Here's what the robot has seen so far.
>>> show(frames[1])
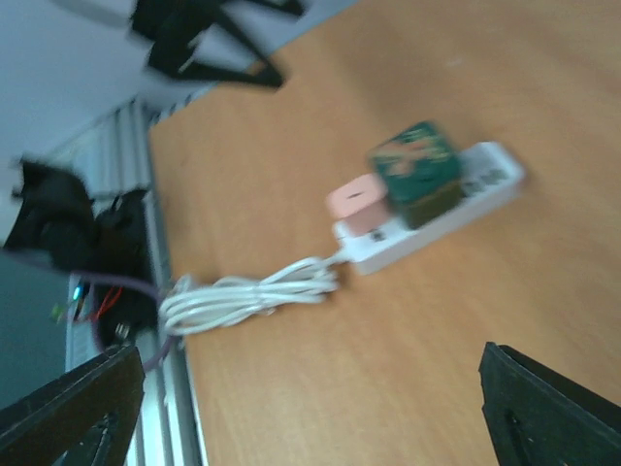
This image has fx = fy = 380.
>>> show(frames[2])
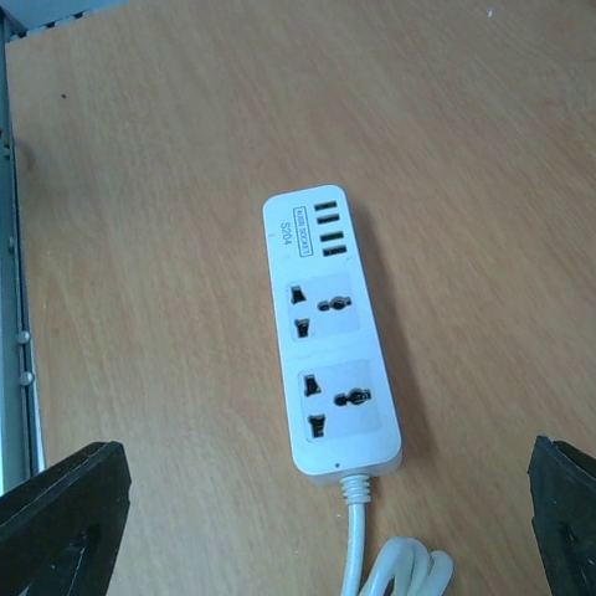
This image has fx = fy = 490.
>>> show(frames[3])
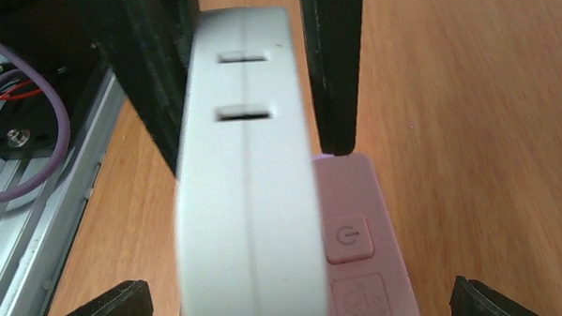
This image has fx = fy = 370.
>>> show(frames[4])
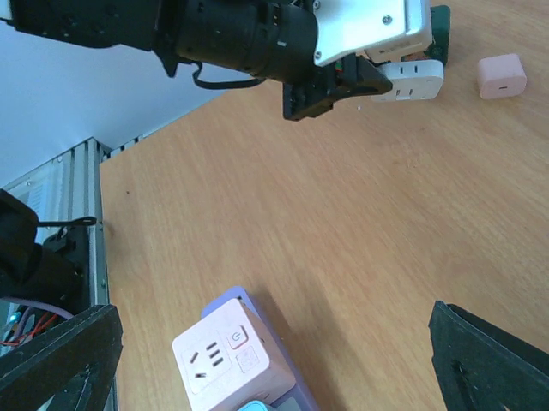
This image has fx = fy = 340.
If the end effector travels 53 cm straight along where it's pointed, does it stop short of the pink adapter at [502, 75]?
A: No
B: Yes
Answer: A
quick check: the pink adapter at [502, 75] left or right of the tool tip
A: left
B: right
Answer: B
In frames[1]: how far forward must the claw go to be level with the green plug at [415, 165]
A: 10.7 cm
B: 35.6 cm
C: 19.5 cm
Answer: C
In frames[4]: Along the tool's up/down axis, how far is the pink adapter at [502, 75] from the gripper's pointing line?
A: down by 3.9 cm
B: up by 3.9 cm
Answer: B
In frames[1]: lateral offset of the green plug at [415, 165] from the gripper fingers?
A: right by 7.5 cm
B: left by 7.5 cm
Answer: A
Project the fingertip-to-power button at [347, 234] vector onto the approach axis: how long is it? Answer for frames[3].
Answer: 1.0 cm
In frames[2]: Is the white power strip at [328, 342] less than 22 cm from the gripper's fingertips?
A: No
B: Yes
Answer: B
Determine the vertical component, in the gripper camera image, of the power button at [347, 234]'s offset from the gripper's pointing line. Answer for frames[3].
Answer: up by 1.4 cm
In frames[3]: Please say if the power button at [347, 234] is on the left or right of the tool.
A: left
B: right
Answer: B
